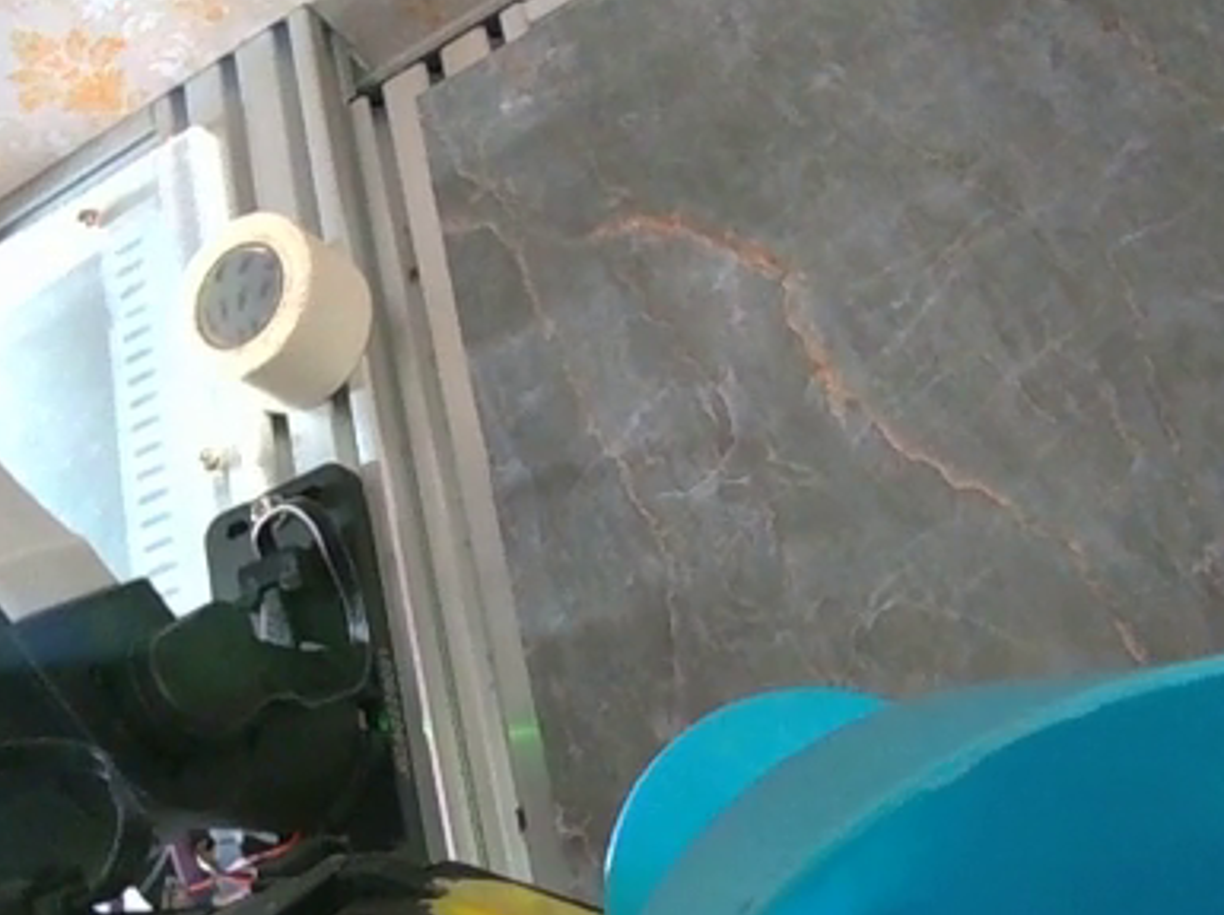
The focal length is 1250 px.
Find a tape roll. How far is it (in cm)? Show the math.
Position in the image: (275, 306)
Opposite edges: (197, 254), (359, 361)
Apparent span = sqrt((359 - 197)^2 + (361 - 254)^2) = 194 px
Real span: about 7.3 cm
Depth = focal length * real span / apparent span = 1250 * 7.3 / 194 = 47.0 cm
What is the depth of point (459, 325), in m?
0.453
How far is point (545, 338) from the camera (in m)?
0.434
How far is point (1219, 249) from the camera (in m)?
0.337
